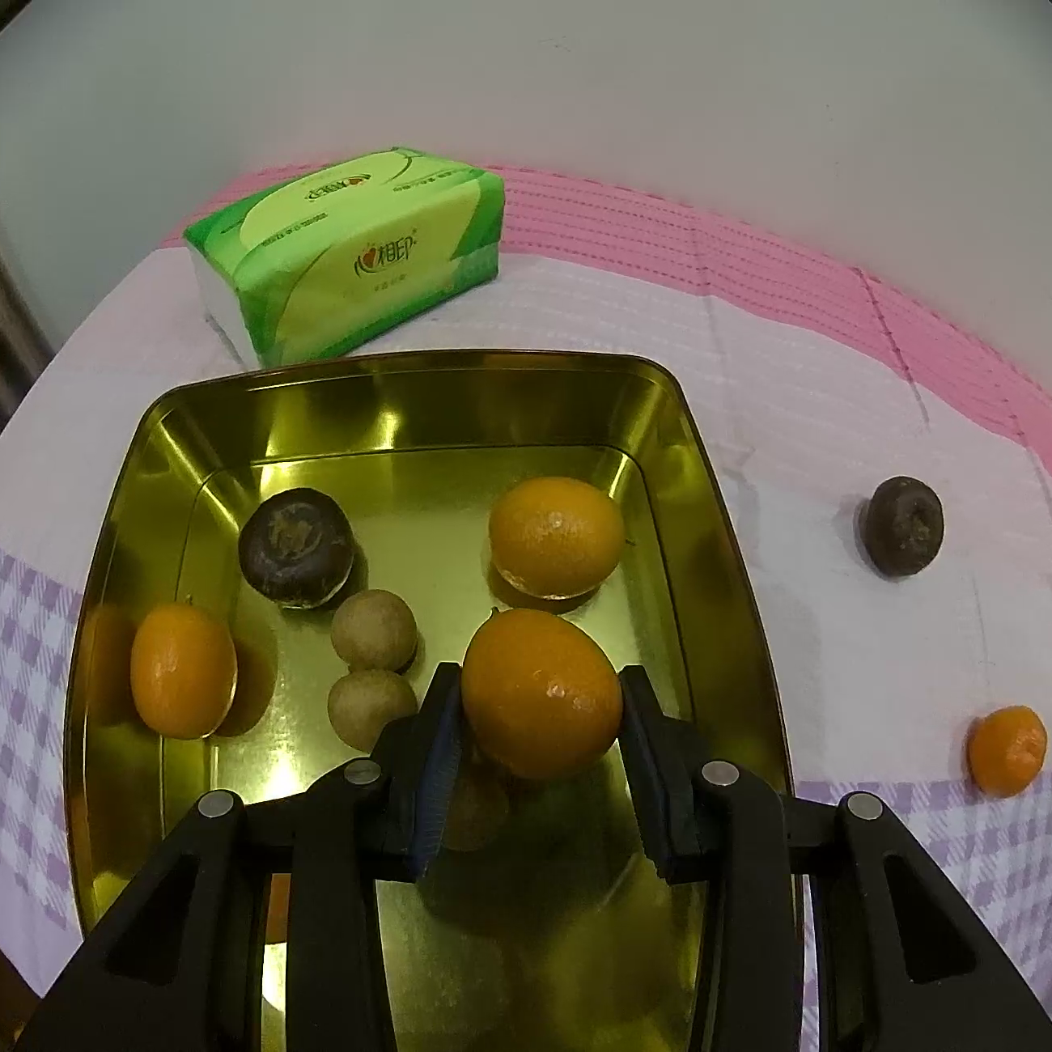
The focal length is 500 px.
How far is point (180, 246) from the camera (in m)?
0.25
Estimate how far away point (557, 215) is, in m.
0.28
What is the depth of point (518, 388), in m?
0.15
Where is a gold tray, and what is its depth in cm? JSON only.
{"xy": [547, 940], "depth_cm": 11.2}
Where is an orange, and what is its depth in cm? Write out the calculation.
Location: (538, 685)
Edge pixels: (462, 693), (620, 693)
Apparent span = 620 - 462 = 158 px
Actual span ≈ 3.3 cm
Distance = focal length × actual span / apparent span = 500 × 3.3 / 158 = 10.4 cm
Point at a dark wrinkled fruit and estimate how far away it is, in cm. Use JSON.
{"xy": [902, 528], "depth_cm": 16.4}
